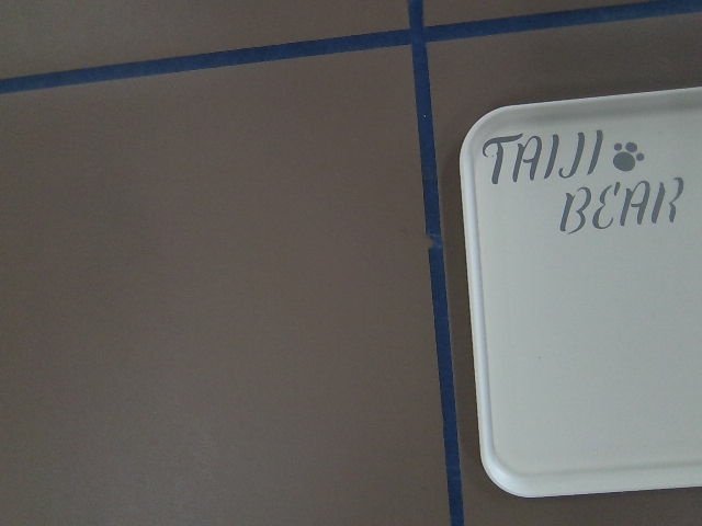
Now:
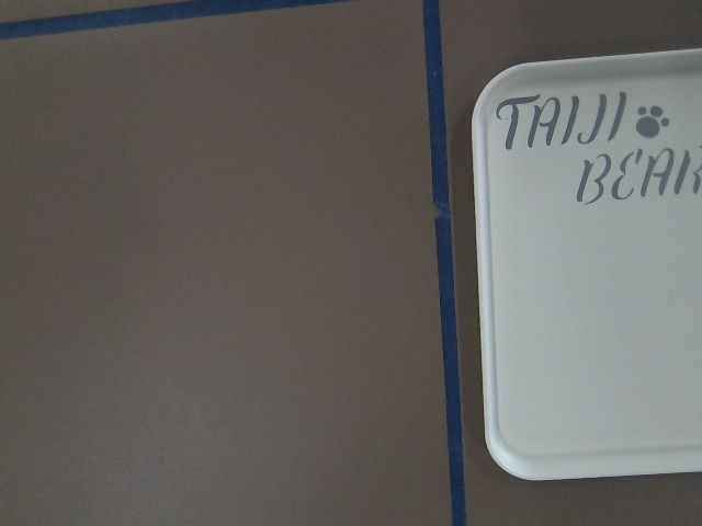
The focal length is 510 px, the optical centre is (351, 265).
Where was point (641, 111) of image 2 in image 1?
[617, 147]
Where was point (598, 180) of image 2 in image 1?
[579, 211]
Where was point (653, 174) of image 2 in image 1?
[631, 205]
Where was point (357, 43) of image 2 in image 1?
[353, 89]
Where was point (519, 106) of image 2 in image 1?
[503, 145]
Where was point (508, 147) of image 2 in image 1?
[494, 181]
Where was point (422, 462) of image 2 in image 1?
[422, 481]
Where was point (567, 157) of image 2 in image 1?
[550, 190]
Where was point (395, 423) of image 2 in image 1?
[395, 443]
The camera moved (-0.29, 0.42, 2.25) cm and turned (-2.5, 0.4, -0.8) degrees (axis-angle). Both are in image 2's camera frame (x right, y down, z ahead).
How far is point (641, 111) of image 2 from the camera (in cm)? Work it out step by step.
In image 1: (617, 147)
Lens distortion: small
With the camera's turn undone = (617, 147) rotated by (2.5, -0.4, 0.8) degrees = (617, 128)
Parallax in x = 617 - 641 = -24 px
Pixels from centre = 617 - 351 = 266 px
Depth = (focal length * move right - pixels from centre * move ahead) / parallax = (510 * (-0.29) - 266 * 2.25) / (-24) = (-147.9 - 598.5) / (-24) = -746.4 / (-24) = 31.1 cm
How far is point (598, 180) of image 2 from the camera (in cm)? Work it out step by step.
In image 1: (579, 211)
Lens distortion: small
With the camera's turn undone = (579, 211) rotated by (2.5, -0.4, 0.8) degrees = (577, 192)
Parallax in x = 577 - 598 = -21 px
Pixels from centre = 577 - 351 = 226 px
Depth = (focal length * move right - pixels from centre * move ahead) / parallax = (510 * (-0.29) - 226 * 2.25) / (-21) = (-147.9 - 508.5) / (-21) = -656.4 / (-21) = 31.3 cm
